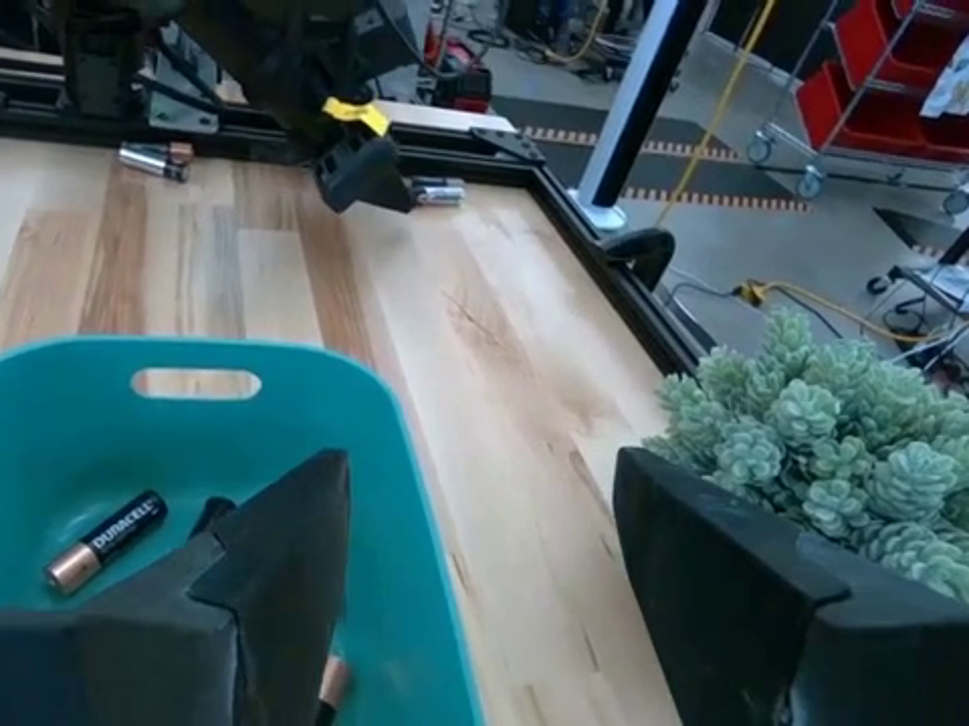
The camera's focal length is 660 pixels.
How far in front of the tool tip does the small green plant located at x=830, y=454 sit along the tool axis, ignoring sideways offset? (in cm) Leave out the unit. 9.6
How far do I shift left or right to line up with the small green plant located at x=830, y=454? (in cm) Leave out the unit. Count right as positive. 12.6
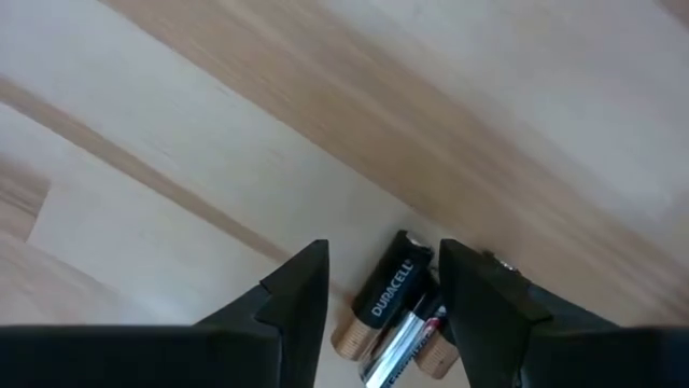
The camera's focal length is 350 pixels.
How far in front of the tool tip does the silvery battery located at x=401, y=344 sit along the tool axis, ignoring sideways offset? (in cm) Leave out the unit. 0.5
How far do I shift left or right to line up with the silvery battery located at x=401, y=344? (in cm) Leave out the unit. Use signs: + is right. 0.9
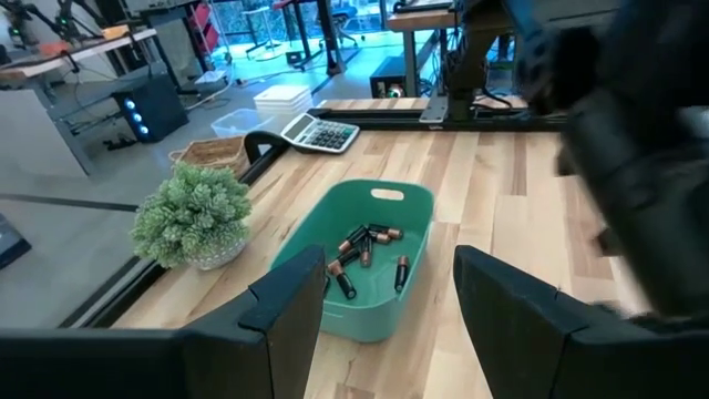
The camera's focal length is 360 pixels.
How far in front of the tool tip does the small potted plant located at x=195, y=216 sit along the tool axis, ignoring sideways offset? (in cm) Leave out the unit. 32.2
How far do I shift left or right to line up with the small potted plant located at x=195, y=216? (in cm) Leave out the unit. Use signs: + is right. -21.7
